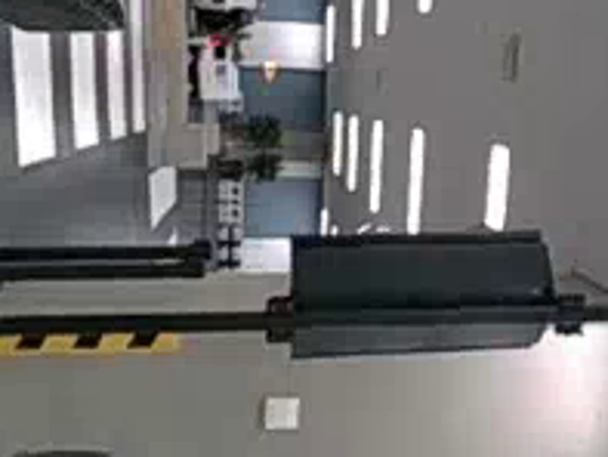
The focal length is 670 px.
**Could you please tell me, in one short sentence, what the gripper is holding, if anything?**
The gripper doesn't appear to be holding anything.

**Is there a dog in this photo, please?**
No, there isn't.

**Give me the range from the camera to the spot at pixel [396, 316].**
It's roughly 1.64 m from the lens.

**distance from camera to the spot at pixel [35, 396]?**
Estimated at 2.32 m.

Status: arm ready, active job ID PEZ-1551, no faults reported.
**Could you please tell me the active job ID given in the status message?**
PEZ-1551

**What's the camera's distance to the dark post near [44, 325]?**
Maybe 1.62 m.

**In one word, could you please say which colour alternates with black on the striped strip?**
Yellow

**I'm trying to tell which is farther from the camera, the spot at pixel [66, 301] or the spot at pixel [304, 183].**
The spot at pixel [304, 183].

